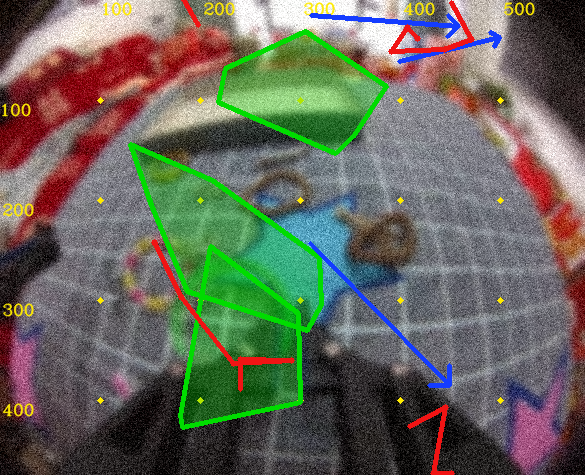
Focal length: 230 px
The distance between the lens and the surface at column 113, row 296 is 15 centimetres.
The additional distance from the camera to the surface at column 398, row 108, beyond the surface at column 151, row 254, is 12 centimetres.
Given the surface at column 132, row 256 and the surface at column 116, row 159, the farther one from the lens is the surface at column 116, row 159.
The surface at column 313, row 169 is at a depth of 20 centimetres.
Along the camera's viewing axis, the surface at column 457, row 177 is 20 centimetres out.
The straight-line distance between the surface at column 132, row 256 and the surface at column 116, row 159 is 24 centimetres.
